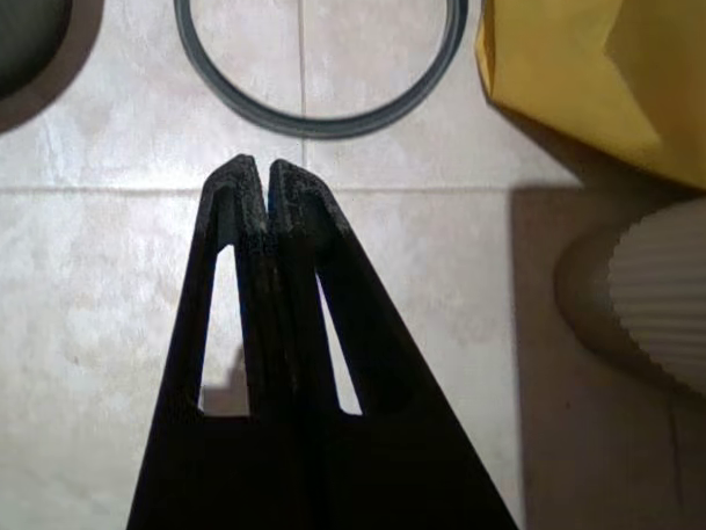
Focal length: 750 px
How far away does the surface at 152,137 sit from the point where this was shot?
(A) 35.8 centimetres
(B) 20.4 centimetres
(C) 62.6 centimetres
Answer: (C) 62.6 centimetres
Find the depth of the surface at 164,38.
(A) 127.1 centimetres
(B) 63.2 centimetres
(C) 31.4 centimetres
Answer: (B) 63.2 centimetres
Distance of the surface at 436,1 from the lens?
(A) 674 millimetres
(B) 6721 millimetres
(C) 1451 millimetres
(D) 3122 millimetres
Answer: (A) 674 millimetres
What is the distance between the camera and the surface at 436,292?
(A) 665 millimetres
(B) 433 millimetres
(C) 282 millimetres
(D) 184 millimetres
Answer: (A) 665 millimetres
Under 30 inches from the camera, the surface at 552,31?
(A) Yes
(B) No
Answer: (A) Yes
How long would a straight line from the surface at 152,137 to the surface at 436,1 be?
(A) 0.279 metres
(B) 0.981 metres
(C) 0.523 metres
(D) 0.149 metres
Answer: (A) 0.279 metres
